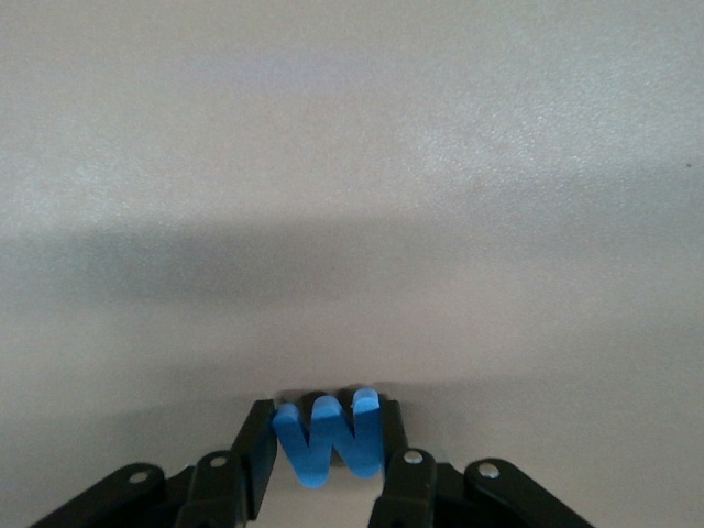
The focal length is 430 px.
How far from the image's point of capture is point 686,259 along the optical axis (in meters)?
0.148

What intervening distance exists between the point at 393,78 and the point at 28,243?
14.5cm

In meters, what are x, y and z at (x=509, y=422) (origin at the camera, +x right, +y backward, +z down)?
(0.059, -0.160, 0.059)

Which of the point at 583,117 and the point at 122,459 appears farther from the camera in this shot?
the point at 122,459

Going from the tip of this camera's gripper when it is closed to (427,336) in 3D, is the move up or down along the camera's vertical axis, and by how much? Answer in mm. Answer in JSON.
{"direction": "up", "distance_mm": 34}

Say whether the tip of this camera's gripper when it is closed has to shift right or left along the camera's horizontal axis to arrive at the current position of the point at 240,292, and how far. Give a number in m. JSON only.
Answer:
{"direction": "left", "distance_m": 0.031}

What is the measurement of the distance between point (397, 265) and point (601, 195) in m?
0.074

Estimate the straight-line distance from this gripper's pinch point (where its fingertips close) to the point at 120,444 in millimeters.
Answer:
82

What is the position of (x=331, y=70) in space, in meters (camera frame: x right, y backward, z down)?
(-0.008, -0.143, -0.066)

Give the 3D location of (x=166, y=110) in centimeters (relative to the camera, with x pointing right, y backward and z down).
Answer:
(-6.5, -14.7, -5.4)

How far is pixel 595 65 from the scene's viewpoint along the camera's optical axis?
0.459 feet

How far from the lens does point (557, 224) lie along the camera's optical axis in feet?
0.486

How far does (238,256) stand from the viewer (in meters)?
0.154

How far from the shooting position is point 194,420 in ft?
0.537

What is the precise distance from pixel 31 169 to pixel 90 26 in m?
0.055

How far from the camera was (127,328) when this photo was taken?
0.522 ft

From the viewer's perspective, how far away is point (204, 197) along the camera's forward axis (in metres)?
0.151

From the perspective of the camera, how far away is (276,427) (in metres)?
0.140

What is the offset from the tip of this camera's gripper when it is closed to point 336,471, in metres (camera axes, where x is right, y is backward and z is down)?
(0.004, -0.001, 0.020)

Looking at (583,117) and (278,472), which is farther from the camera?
(278,472)

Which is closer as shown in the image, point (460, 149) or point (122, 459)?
point (460, 149)

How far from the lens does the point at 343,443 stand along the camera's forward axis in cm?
14.2

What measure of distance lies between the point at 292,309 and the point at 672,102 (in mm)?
148

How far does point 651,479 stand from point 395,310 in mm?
119

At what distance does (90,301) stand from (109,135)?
6.2 cm
